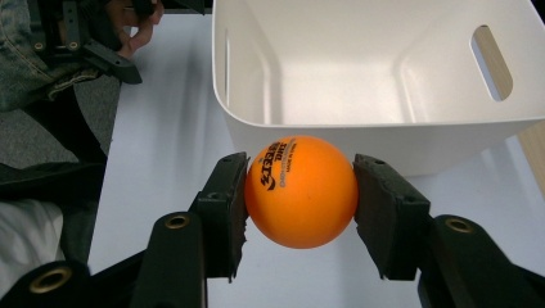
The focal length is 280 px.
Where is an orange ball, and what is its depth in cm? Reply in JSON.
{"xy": [301, 184], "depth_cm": 8.1}
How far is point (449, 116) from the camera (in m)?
0.320
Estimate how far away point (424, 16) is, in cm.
31.7
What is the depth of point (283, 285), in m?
0.279
